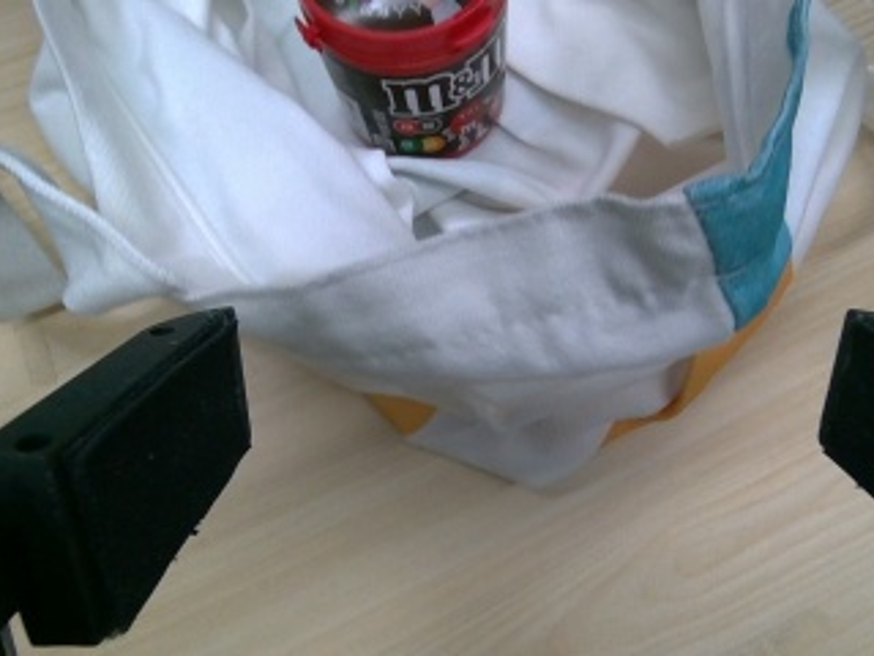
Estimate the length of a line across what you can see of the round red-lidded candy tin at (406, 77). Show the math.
Actual size ~ 5.7 cm
Edge pixels: (331, 77), (503, 77)
Size in the image = 503 - 331 = 172 px
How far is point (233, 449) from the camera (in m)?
0.088
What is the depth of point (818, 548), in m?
0.203
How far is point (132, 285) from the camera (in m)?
0.131
